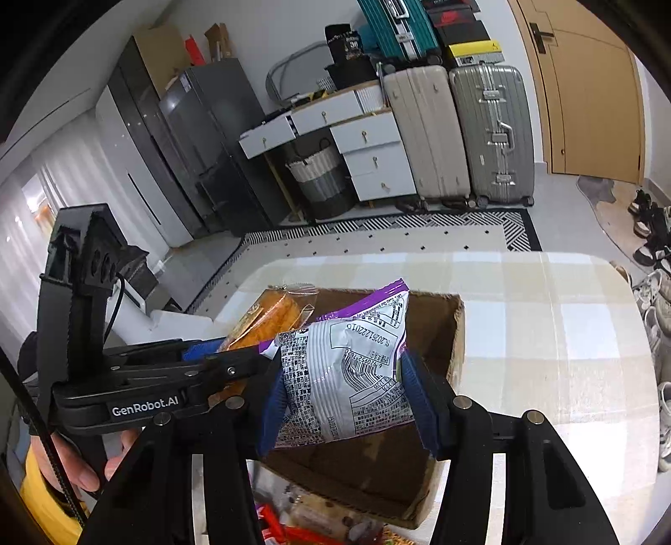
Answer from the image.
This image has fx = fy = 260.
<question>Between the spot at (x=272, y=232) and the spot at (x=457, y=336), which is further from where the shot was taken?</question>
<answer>The spot at (x=272, y=232)</answer>
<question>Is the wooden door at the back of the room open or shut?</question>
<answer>The wooden door is shut.</answer>
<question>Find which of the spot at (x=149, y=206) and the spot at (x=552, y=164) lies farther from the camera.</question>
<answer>The spot at (x=149, y=206)</answer>
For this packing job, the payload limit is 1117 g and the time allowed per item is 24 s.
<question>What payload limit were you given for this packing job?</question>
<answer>1117 g</answer>
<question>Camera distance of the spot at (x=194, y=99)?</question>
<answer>About 1123 millimeters</answer>
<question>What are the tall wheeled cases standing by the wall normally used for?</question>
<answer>They are normally used for carrying clothes and belongings when travelling.</answer>
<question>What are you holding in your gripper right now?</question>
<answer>A purple and silver snack bag</answer>
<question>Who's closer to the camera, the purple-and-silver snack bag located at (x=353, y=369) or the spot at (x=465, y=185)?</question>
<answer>The purple-and-silver snack bag located at (x=353, y=369)</answer>
